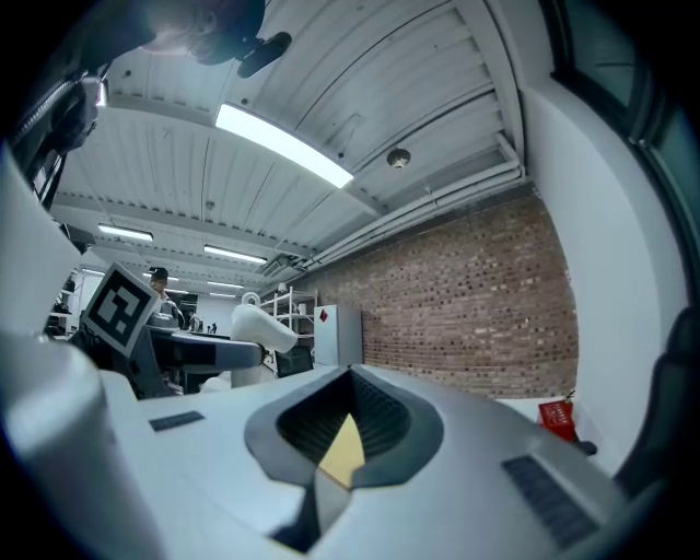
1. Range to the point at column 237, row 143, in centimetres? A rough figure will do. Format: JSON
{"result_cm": 107}
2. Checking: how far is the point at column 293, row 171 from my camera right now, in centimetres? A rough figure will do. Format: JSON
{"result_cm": 151}
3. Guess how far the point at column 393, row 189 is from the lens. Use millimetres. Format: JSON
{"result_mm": 1898}
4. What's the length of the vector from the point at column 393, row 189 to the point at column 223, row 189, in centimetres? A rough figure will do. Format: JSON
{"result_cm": 213}
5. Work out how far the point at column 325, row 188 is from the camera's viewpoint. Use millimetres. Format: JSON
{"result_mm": 1833}
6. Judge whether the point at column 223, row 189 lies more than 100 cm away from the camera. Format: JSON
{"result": true}
